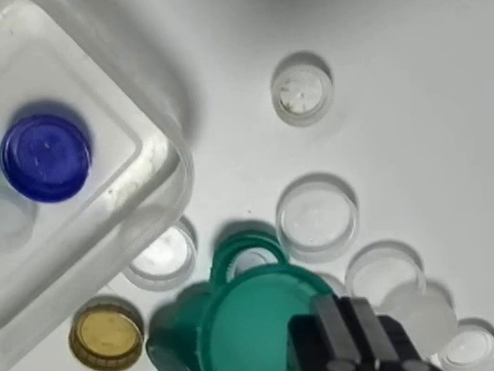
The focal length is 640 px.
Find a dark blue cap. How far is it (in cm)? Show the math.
Location: (45, 143)
Endpoints: (0, 158), (91, 158)
Span in pixels = 91 − 0 = 91 px
Actual span ≈ 4.1 cm
Depth = focal length × actual span / span in pixels = 640 × 4.1 / 91 = 28.8 cm
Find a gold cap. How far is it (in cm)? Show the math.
Location: (107, 329)
Endpoints: (69, 337), (142, 337)
Span in pixels = 142 − 69 = 73 px
Actual span ≈ 3.9 cm
Depth = focal length × actual span / span in pixels = 640 × 3.9 / 73 = 34.2 cm
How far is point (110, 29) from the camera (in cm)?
27.9
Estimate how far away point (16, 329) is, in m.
0.350
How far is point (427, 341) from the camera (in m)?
0.341
